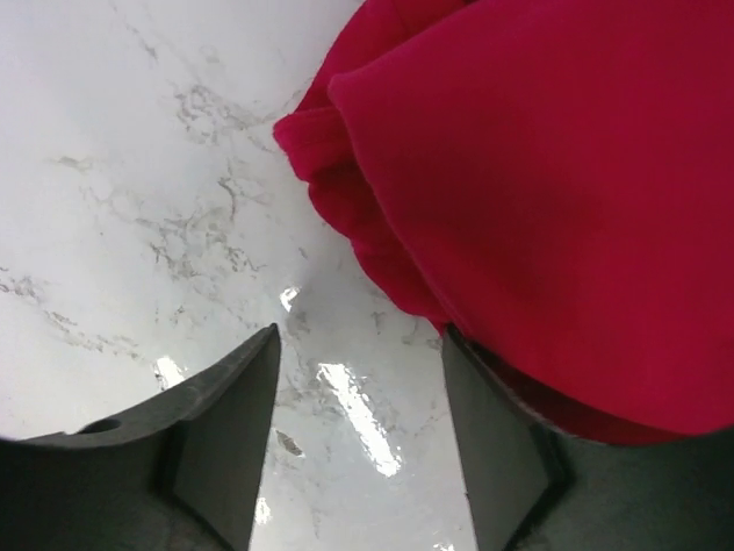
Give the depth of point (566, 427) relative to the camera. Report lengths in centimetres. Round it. 7 cm.
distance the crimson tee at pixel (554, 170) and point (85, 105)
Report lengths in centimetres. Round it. 15 cm.
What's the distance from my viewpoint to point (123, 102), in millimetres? 150 mm.
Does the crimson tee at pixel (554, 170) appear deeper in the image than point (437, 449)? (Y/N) N.
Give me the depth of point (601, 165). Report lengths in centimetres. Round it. 11 cm.
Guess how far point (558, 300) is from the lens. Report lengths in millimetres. 119 mm.
